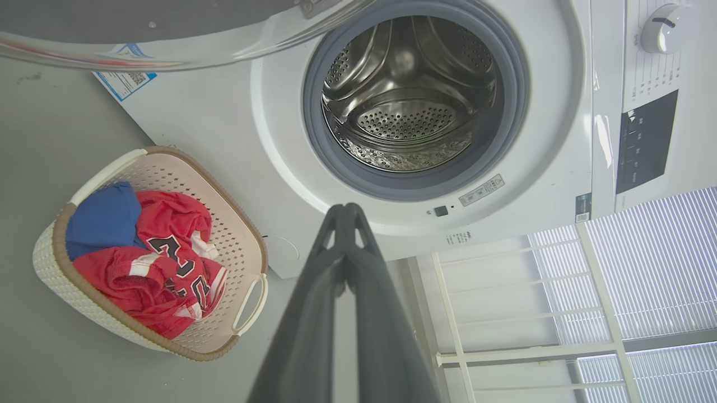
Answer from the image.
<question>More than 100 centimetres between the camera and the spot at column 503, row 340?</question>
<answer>Yes.</answer>
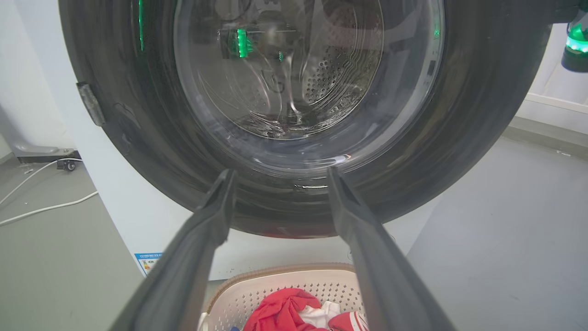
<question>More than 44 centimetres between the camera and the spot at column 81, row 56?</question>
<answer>No.</answer>
